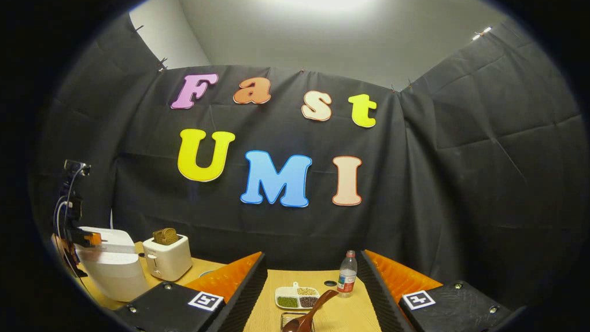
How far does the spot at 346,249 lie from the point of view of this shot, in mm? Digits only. 867
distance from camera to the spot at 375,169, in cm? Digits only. 99.5
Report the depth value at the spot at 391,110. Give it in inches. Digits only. 46.0
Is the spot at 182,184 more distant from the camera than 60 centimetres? Yep.
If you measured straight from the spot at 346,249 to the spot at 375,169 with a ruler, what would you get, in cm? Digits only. 53.6
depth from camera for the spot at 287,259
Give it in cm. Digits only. 85.1
